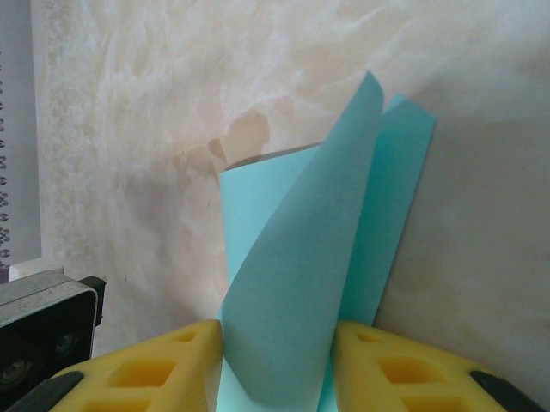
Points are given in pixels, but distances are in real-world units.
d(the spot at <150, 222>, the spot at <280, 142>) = 0.118 meters
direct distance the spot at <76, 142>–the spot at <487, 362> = 0.365 meters
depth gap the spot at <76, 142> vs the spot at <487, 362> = 0.257 meters
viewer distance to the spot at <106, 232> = 0.265 meters
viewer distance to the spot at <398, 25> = 0.082 meters
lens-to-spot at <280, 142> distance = 0.114 meters
